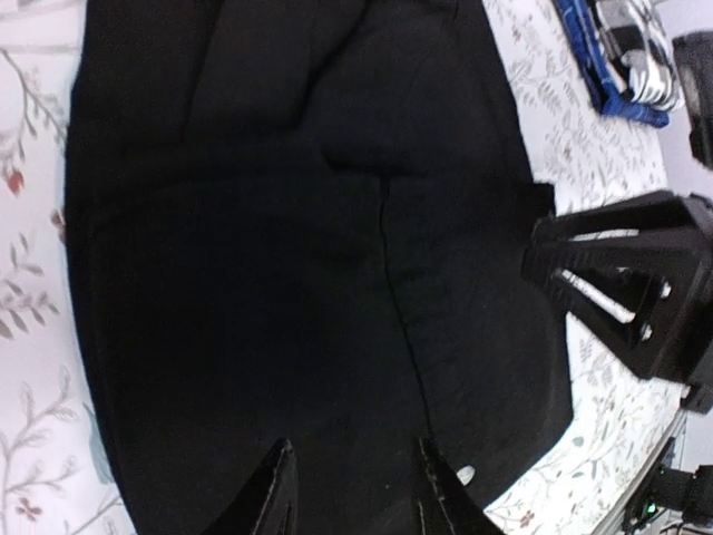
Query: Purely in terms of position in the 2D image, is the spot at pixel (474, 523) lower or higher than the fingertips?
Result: The spot at pixel (474, 523) is lower in the 2D image.
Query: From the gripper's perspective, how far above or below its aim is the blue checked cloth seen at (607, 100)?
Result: To bring the jaws onto the blue checked cloth seen at (607, 100) vertically in the wrist view, the gripper should travel 106 millimetres up.
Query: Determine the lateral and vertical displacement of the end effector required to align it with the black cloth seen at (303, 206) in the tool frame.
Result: Before approaching the black cloth seen at (303, 206), the arm must first move 20 millimetres left and 44 millimetres up.
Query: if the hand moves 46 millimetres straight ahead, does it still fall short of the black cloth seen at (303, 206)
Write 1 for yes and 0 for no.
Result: 1
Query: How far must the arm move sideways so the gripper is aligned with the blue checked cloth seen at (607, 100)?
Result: The left-right offset of the blue checked cloth seen at (607, 100) with respect to the end effector is 264 millimetres right.
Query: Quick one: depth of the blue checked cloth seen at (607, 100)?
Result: The blue checked cloth seen at (607, 100) appears at a camera distance of 310 millimetres.
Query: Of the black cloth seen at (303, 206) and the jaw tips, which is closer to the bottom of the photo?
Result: The jaw tips are closer to the bottom edge than the black cloth seen at (303, 206).
